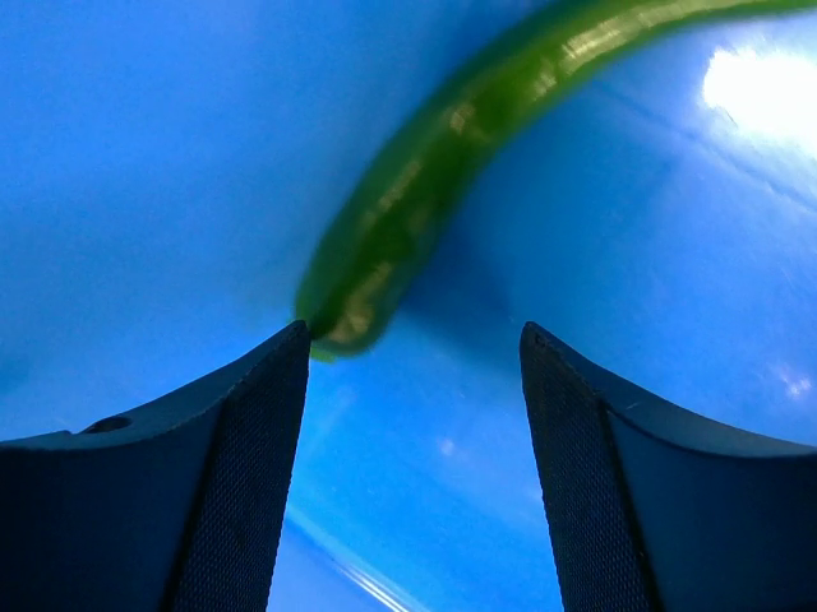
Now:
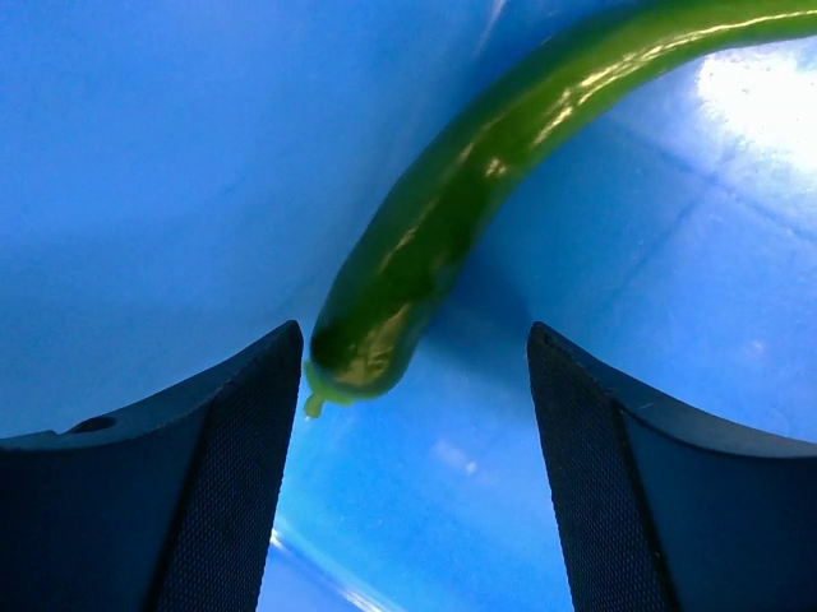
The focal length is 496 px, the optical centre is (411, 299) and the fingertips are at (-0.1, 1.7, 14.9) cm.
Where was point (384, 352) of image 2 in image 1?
[366, 311]
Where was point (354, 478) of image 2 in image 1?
[345, 450]
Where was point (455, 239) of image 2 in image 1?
[435, 204]
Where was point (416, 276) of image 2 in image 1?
[399, 235]
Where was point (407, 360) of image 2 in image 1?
[388, 319]
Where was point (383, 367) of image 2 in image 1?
[365, 326]
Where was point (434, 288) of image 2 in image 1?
[415, 251]
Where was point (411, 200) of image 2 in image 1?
[394, 166]
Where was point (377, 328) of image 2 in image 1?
[358, 287]
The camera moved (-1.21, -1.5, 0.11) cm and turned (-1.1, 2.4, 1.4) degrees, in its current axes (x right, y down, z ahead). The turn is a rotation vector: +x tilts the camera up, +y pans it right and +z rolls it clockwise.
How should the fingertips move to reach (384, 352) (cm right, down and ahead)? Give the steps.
Same point in image 1: (366, 311)
Lens distortion: small
With the camera's turn undone = (366, 311) rotated by (1.1, -2.4, -1.4) degrees = (345, 303)
Disparity in y = 303 - 352 = -49 px
Pixels from centre = 303 - 299 = 4 px
Depth = (focal length · move down - pixels from centre · move ahead) / disparity = (496 · (-1.5) - 4 · 0.11) / (-49) = (-744 - 0.44) / (-49) = -744.44 / (-49) = 15.2 cm
Right of the camera = (x - centre x) · depth / focal length = (384 - 411) · 15.2 / 496 = -0.8 cm
Down from the camera = (y - centre y) · depth / focal length = (352 - 299) · 15.2 / 496 = 1.6 cm
Offset = (right, down, depth) - fingertips = (-0.8, 1.6, 15.2) - (-0.1, 1.7, 14.9) = (-0.7, -0.1, 0.3) cm
Would closing now pinch that exact spot? yes
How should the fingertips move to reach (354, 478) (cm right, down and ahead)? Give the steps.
Same point in image 1: (345, 450)
Lens distortion: small
With the camera's turn undone = (345, 450) rotated by (1.1, -2.4, -1.4) degrees = (328, 442)
Disparity in y = 442 - 478 = -36 px
Pixels from centre = 442 - 299 = 143 px
Depth = (focal length · move down - pixels from centre · move ahead) / disparity = (496 · (-1.5) - 143 · 0.11) / (-36) = (-744 - 15.73) / (-36) = -759.73 / (-36) = 21.1 cm
Right of the camera = (x - centre x) · depth / focal length = (354 - 411) · 21.1 / 496 = -2.4 cm
Down from the camera = (y - centre y) · depth / focal length = (478 - 299) · 21.1 / 496 = 7.6 cm
Offset = (right, down, depth) - fingertips = (-2.4, 7.6, 21.1) - (-0.1, 1.7, 14.9) = (-2.3, 5.9, 6.2) cm
Would closing now pinch that exact spot? no
